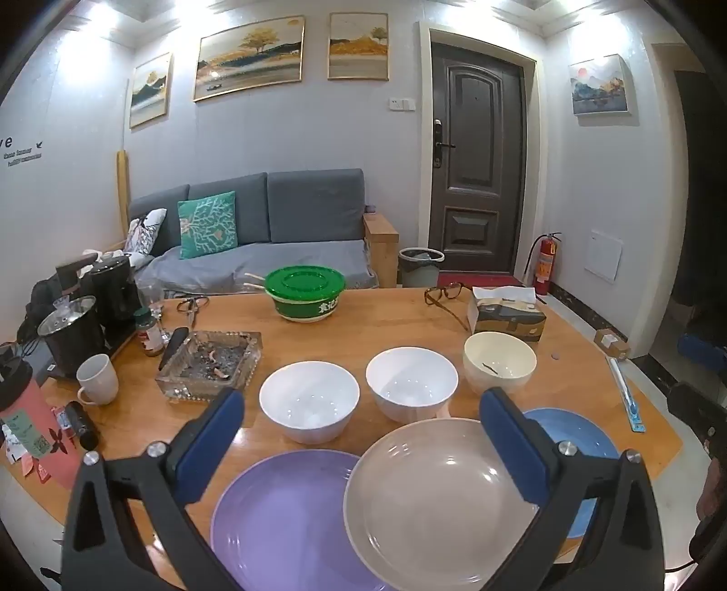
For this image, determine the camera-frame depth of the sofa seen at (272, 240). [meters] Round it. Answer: 1.7 m
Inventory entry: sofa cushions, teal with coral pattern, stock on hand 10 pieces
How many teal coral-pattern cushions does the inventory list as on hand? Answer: 10 pieces
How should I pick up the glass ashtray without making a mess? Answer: Keep it level, using both hands
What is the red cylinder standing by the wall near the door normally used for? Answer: It is a fire extinguisher, used for putting out small fires.
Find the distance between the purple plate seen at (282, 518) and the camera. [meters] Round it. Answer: 0.2 m
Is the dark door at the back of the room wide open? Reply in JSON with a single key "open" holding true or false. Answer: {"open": false}
